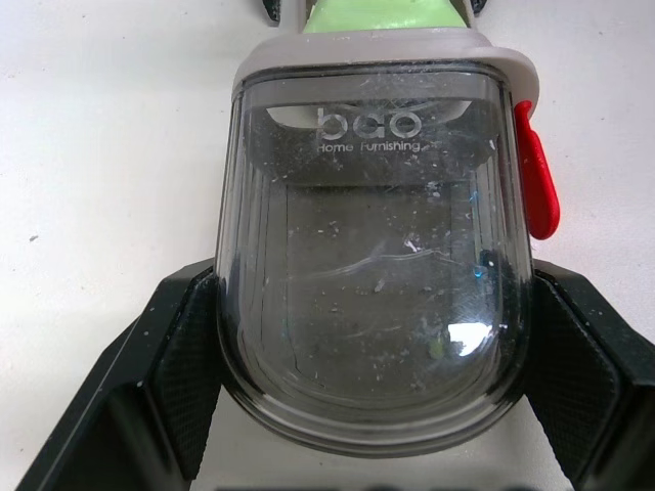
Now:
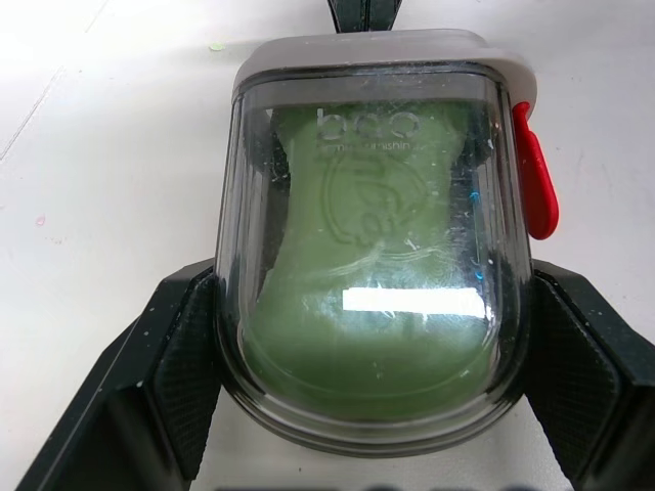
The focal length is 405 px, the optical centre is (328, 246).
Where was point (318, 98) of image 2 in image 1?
moved
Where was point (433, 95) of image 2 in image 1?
moved
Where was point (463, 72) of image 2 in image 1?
moved
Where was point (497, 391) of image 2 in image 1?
on the gripper
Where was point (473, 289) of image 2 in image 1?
moved
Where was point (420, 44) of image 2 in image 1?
moved
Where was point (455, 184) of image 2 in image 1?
moved
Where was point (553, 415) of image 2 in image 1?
on the gripper
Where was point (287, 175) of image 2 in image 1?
moved
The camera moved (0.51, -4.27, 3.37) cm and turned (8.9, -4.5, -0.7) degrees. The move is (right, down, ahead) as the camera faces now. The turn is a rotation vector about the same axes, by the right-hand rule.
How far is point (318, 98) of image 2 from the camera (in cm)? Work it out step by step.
In image 1: it moved, so can't triangulate
Estimated depth ~ 8.5 cm
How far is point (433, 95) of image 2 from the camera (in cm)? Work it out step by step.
In image 1: it moved, so can't triangulate
Estimated depth ~ 8.2 cm
